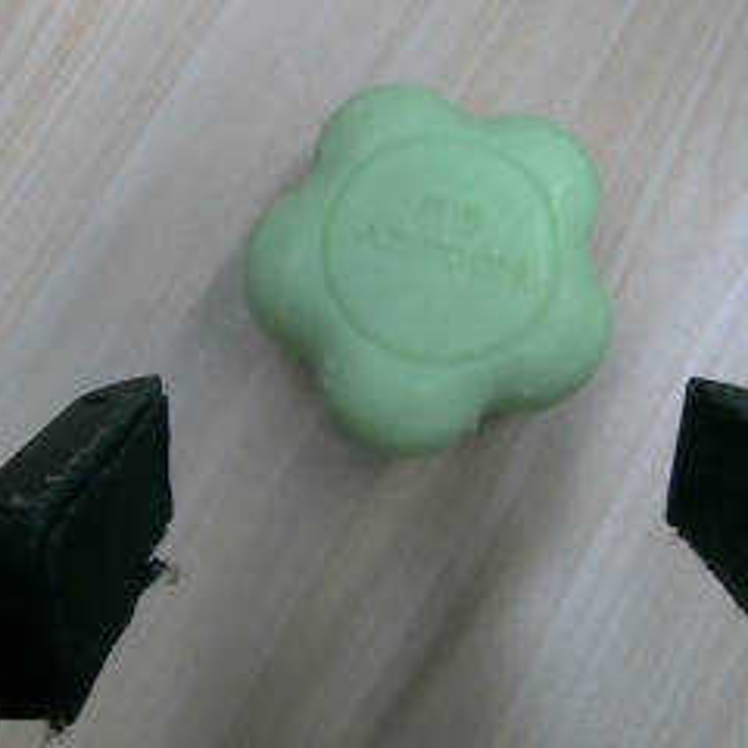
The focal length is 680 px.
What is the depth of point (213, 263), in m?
0.15
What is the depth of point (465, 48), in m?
0.15
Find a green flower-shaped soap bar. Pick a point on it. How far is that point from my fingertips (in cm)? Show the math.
Where the fingertips would meet: pixel (419, 419), depth ≈ 11.4 cm
Green flower-shaped soap bar: pixel (422, 282), depth ≈ 11.1 cm
Ahead = object depth - fingertip depth = 11.1 - 11.4 = -0.3 cm
Right of the fingertips ≈ 0.0 cm
Down from the fingertips ≈ -2.3 cm
Distance = sqrt(ahead^2 + right^2 + down^2) = sqrt((-0.3)^2 + 0.0^2 + (-2.3)^2) = 2.3 cm
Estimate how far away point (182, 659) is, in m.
0.14
